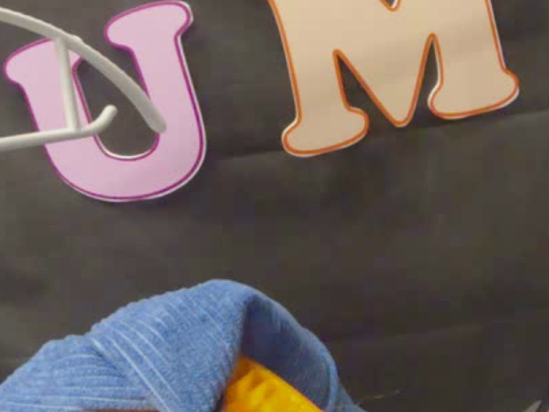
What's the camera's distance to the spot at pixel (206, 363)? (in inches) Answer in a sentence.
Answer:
Seen from the camera, the spot at pixel (206, 363) lies at a depth of 4.3 in.
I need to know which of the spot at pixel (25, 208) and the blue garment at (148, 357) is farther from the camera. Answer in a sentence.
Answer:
Between the spot at pixel (25, 208) and the blue garment at (148, 357), the greater distance from the camera belongs to the spot at pixel (25, 208).
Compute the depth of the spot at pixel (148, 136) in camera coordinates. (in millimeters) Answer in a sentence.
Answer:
The range from the camera to the spot at pixel (148, 136) is 557 mm.
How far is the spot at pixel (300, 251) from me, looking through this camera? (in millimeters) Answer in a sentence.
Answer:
The camera is separated from the spot at pixel (300, 251) by 606 mm.
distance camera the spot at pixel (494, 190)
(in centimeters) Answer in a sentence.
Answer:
The spot at pixel (494, 190) is at a depth of 56.9 cm.
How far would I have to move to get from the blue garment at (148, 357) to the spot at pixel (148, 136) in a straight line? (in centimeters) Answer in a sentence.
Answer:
The straight-line distance between the blue garment at (148, 357) and the spot at pixel (148, 136) is 49.5 cm.
